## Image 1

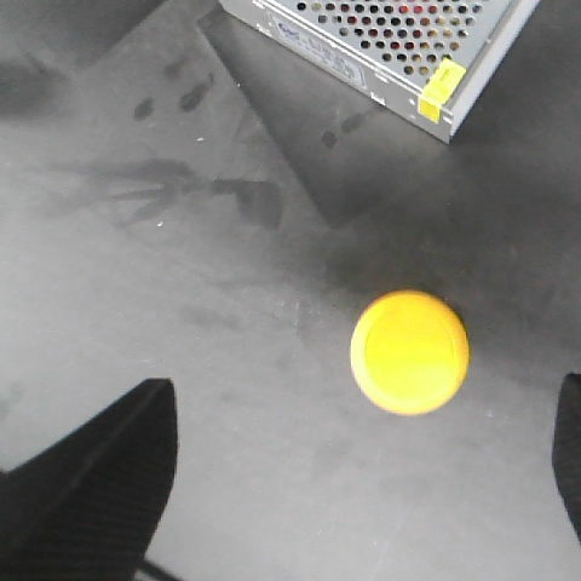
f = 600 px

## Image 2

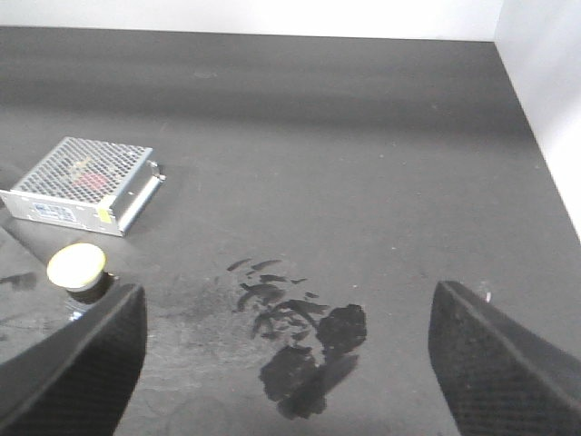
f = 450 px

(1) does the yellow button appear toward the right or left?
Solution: left
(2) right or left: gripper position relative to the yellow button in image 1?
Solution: left
